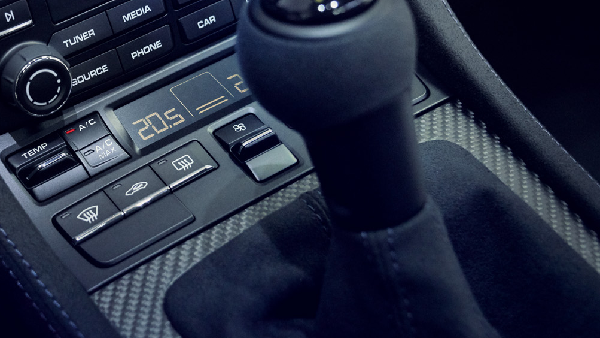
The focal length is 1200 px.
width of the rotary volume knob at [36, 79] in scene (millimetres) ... 29
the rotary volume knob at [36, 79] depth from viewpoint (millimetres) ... 491
